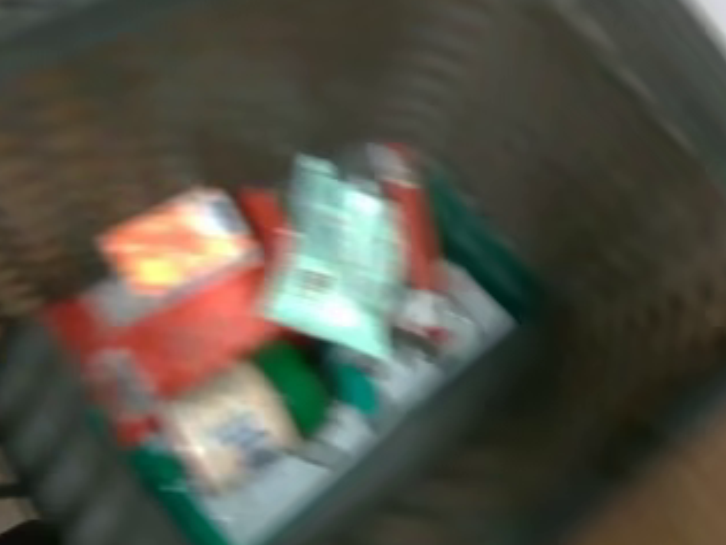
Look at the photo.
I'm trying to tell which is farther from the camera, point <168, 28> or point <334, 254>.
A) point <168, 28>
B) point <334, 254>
B
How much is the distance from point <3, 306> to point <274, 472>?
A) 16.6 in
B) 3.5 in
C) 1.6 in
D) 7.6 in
D
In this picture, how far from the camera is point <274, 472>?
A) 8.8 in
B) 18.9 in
B
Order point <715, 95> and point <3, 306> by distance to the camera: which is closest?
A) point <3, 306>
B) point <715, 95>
B
